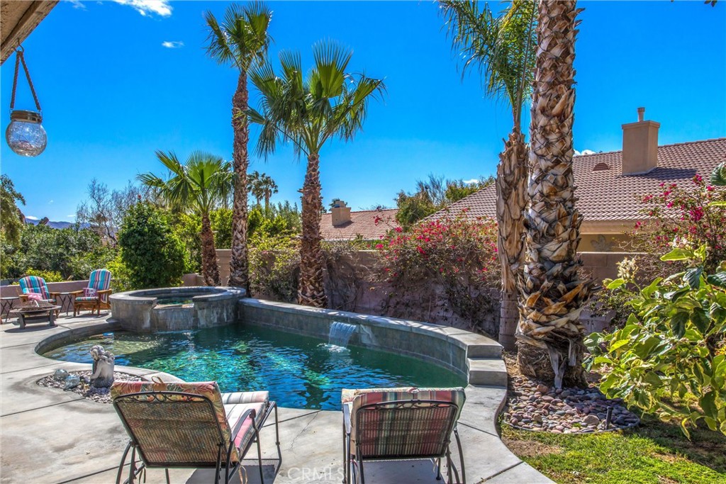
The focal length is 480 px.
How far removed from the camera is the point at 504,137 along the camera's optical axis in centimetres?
874

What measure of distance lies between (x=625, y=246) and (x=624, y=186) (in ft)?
32.2

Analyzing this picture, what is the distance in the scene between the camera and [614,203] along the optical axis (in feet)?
53.4

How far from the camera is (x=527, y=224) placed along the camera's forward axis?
20.7 feet

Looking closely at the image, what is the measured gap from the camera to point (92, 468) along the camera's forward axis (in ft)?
12.8

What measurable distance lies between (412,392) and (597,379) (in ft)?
14.2

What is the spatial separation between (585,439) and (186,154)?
1500 cm

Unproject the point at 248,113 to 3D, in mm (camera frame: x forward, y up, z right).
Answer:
(12047, 3219, -2872)

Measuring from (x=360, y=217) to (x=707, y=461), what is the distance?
3757cm

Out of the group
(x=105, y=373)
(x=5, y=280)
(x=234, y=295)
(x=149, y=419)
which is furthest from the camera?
(x=5, y=280)

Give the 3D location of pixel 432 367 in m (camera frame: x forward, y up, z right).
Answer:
(8.11, -2.12, 1.17)

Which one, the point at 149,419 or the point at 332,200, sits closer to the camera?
the point at 149,419

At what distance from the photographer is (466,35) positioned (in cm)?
930

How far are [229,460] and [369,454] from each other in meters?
0.95

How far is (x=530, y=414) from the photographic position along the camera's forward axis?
17.1ft

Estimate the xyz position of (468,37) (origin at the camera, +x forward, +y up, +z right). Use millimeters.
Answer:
(9312, 3973, 2041)

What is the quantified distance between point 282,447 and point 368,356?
4.78m

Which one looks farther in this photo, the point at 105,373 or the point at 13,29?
the point at 105,373

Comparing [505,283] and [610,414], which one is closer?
[610,414]

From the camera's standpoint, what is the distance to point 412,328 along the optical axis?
8680mm

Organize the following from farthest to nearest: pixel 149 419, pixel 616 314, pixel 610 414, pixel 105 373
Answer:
pixel 616 314
pixel 105 373
pixel 610 414
pixel 149 419

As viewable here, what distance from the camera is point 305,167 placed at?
1245 cm

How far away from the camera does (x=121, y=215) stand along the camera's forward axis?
37906 mm
